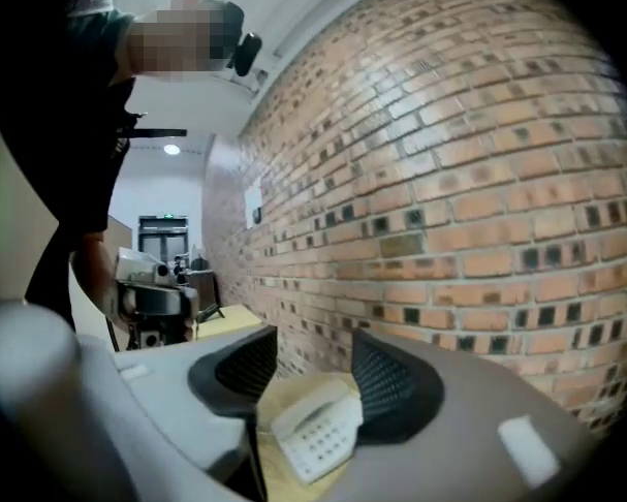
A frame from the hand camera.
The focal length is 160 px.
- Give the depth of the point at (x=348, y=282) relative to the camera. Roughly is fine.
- 50 cm
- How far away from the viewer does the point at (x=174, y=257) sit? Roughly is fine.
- 415 cm
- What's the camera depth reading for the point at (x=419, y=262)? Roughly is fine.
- 34 cm
